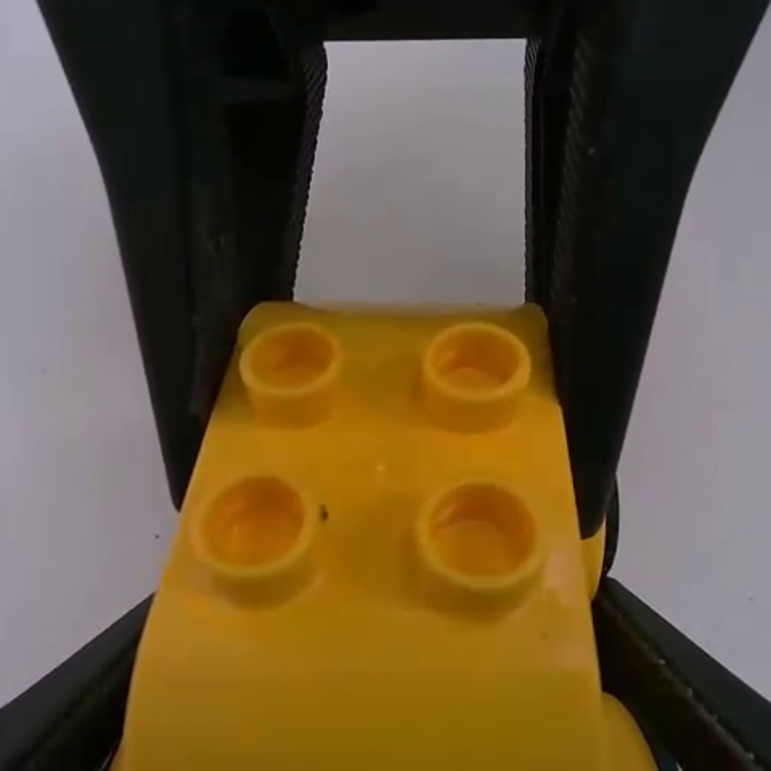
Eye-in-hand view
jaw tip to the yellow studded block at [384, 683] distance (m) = 0.042
